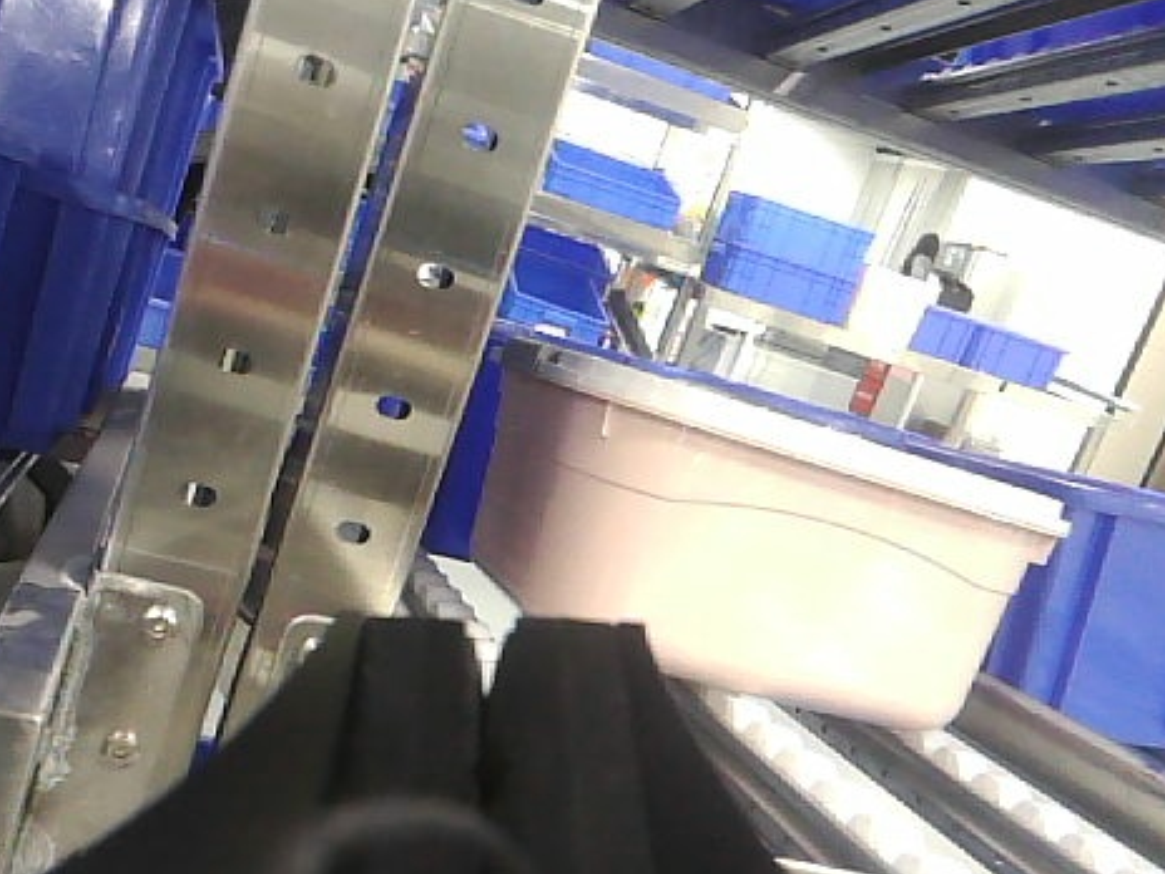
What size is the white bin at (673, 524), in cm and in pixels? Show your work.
Real span ≈ 30.9 cm
Opposite edges: (490, 465), (996, 629)
Apparent span = √((996 − 490)² + (629 − 465)²) = 532 px
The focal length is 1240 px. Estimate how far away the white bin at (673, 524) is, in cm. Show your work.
Depth = focal length × real span ÷ apparent span = 1240 × 30.9 ÷ 532 = 72.0 cm
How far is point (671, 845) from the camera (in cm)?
8.4
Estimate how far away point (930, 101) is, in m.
1.18
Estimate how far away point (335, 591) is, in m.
0.46
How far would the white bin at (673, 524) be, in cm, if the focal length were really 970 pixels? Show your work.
Depth = focal length × real span ÷ apparent span = 970 × 30.9 ÷ 532 = 56.3 cm
